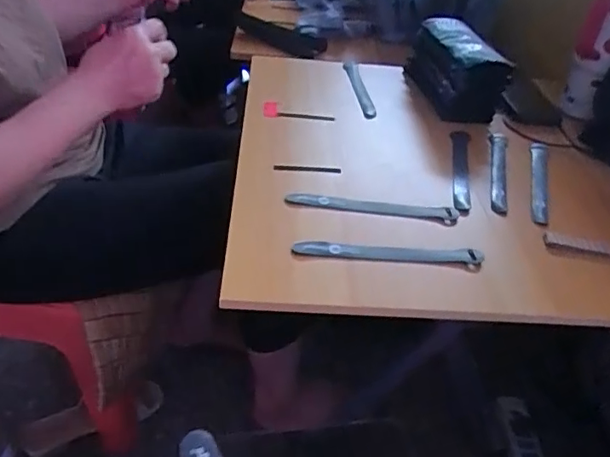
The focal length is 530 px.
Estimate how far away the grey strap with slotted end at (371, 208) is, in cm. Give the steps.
Opposite edges: (284, 200), (459, 217)
True span ≈ 19.9 cm
Apparent span = √((459 - 284)² + (217 - 200)²) = 176 px
Distance from the camera = focal length · true span / apparent span = 530 · 19.9 / 176 = 59.9 cm
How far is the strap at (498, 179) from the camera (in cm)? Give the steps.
Opposite edges: (497, 133), (498, 214)
True span ≈ 11.1 cm
Apparent span = √((498 - 497)² + (214 - 133)²) = 81 px
Distance from the camera = focal length · true span / apparent span = 530 · 11.1 / 81 = 72.6 cm
